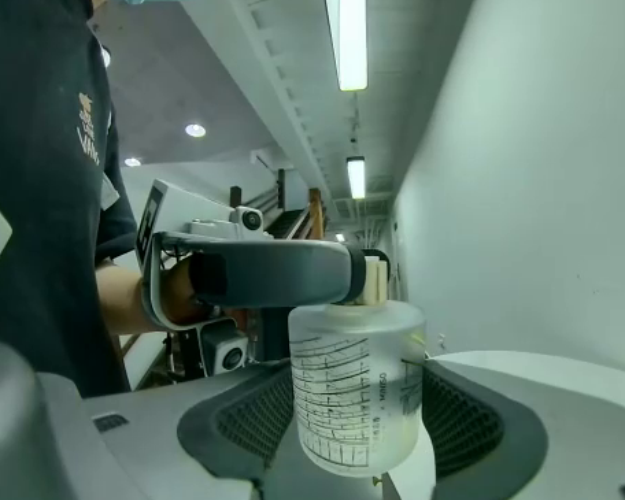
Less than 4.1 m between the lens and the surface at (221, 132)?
yes

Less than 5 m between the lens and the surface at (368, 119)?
yes

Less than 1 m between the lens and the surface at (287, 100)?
no

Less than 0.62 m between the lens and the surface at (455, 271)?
no

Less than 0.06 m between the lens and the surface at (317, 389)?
no

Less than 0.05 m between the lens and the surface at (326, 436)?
no

